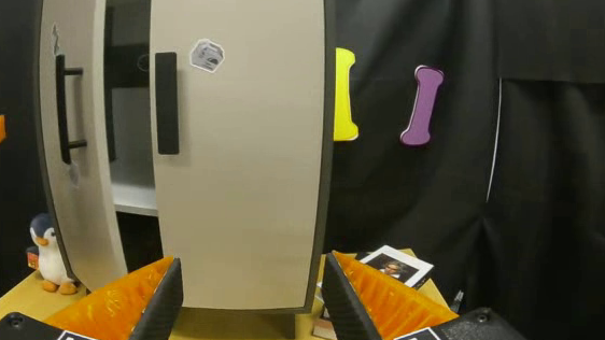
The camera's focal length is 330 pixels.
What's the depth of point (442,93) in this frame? 1003 millimetres
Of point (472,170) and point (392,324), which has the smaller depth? point (392,324)
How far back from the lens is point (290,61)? 408 millimetres
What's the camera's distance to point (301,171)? 458 millimetres
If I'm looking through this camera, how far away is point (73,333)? 64 millimetres
